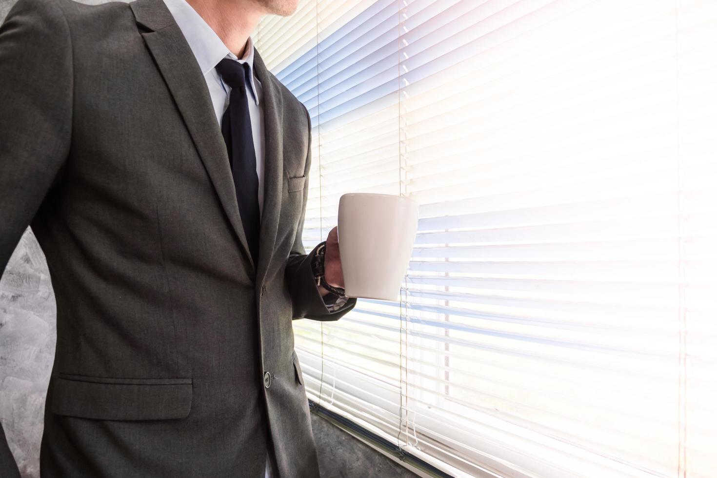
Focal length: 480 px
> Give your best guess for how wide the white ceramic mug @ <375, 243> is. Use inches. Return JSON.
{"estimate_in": 3.0}
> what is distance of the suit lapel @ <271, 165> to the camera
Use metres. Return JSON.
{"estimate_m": 0.603}
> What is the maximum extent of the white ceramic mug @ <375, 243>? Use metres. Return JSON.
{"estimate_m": 0.109}
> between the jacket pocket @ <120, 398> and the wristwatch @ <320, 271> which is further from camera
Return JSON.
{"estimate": "wristwatch"}
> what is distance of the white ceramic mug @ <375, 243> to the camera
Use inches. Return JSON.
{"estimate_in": 19.5}
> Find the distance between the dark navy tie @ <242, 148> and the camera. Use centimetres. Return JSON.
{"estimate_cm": 58.7}
